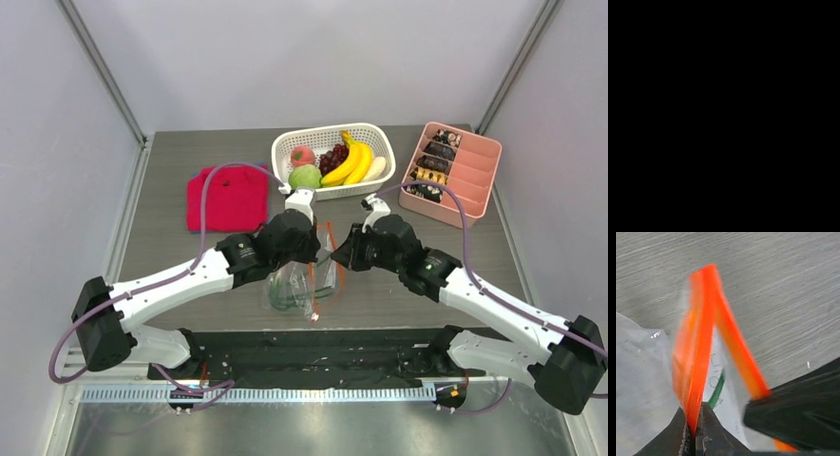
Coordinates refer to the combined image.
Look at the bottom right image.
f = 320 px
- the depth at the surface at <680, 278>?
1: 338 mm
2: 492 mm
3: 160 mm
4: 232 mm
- 1
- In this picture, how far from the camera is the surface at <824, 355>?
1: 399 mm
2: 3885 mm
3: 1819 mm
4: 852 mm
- 1
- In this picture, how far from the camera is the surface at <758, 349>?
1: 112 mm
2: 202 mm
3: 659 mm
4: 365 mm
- 4
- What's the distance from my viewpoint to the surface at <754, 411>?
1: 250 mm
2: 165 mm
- 2
